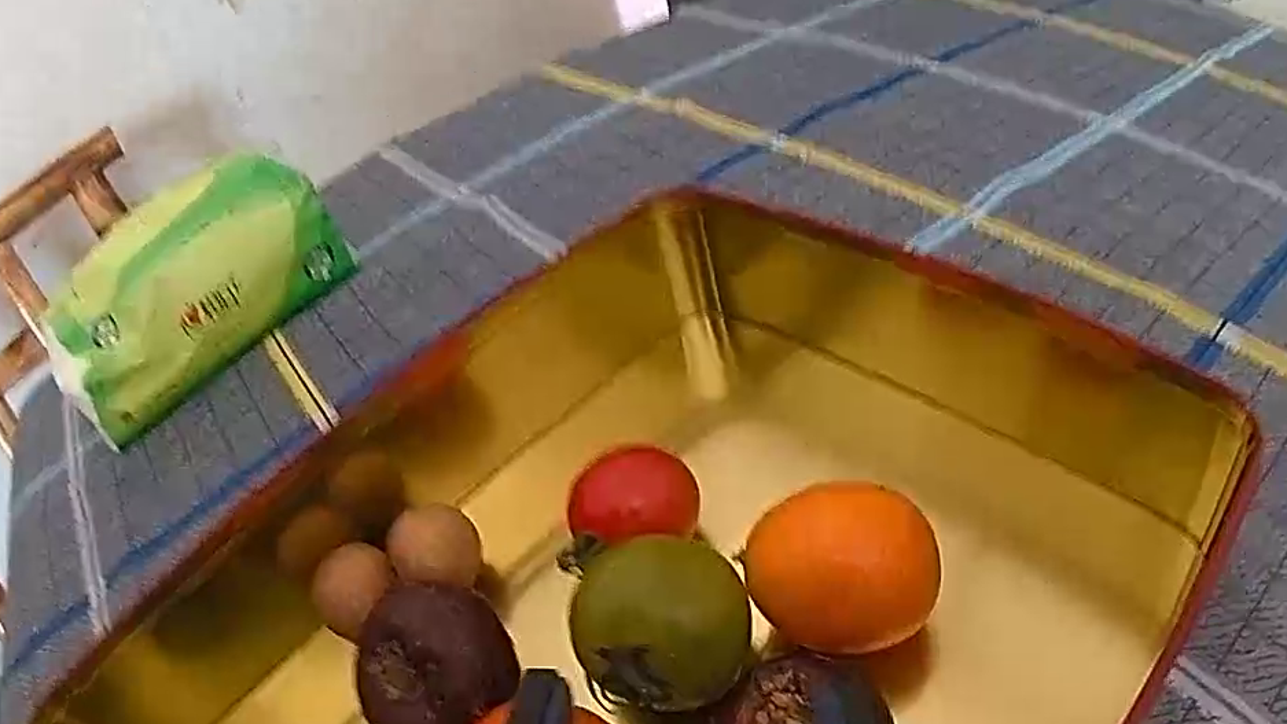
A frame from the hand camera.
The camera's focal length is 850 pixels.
Question: If a slot were just wide enough for the green tissue pack to pass through, could the green fruit at pixel (662, 609) pass through it too?
Answer: Yes

Question: To drag a cursor across this photo from the green tissue pack to the orange at pixel (845, 565), which way would you move the mouse, left or right?
Answer: Right

Question: To drag the green tissue pack away from the orange at pixel (845, 565), should I pull it rightward in the picture?
Answer: No

Question: If a background remover erased everything farther away than the nearer of the green tissue pack and the orange at pixel (845, 565), would the green tissue pack be erased?
Answer: Yes

Question: A gripper starting at the camera moves straight at a fixed speed. Which of the orange at pixel (845, 565) or the green tissue pack takes less time to reach?
Answer: The orange

Question: Which would leave less of the scene visible when the robot holds it up to its camera, the green tissue pack or the green fruit at pixel (662, 609)?
Answer: The green tissue pack

